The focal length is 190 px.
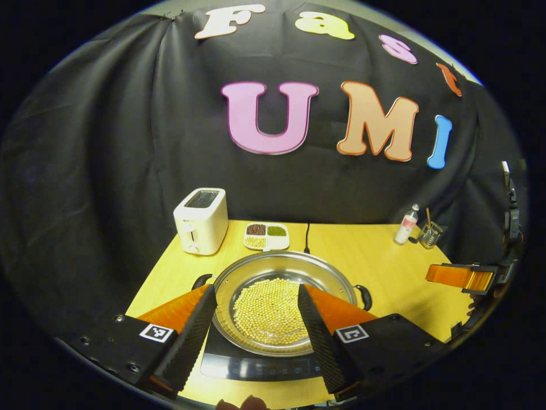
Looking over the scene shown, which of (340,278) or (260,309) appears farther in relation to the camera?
(340,278)

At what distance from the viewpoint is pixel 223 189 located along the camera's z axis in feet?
2.054

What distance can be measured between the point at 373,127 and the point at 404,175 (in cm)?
26.4

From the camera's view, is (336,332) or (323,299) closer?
(336,332)

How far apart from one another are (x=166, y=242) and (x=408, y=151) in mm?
1118

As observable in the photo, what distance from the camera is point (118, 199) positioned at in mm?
465

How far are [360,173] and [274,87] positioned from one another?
1.472 feet

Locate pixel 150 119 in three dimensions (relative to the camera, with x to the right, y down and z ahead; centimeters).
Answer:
(-46.5, -38.5, 51.2)

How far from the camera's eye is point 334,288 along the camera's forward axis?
1.128 feet

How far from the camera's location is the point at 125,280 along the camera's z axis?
48.4cm

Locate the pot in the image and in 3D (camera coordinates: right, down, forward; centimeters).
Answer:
[281,302], at (2.1, 22.7, 32.4)

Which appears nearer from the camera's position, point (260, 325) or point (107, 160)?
point (260, 325)

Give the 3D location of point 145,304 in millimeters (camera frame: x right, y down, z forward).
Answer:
(-297, 271, 290)

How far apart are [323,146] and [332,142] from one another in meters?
0.036

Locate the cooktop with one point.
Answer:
(258,364)

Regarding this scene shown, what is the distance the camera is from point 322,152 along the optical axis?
0.577 m

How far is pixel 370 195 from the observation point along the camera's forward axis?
0.648 metres

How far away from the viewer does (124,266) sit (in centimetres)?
49.5

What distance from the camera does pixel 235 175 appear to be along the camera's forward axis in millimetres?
633
